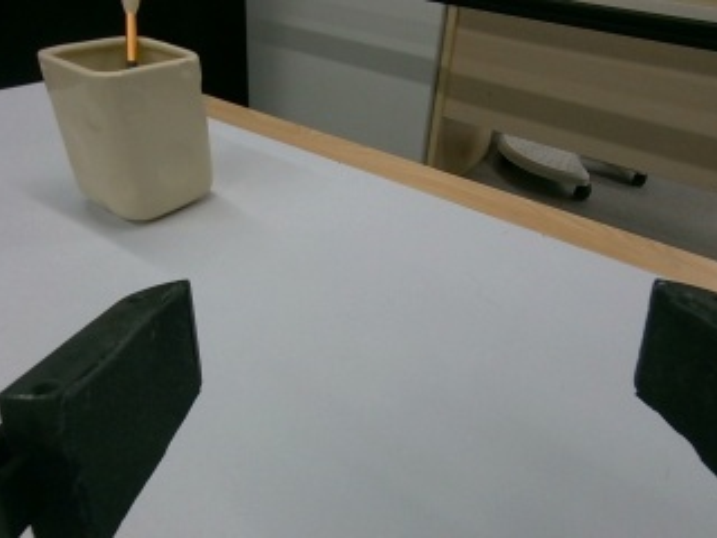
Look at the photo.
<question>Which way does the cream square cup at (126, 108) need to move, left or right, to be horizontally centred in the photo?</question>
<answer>right</answer>
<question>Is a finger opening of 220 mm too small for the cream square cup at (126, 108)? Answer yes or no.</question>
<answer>no</answer>
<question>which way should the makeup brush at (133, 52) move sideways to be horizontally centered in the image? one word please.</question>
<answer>right</answer>
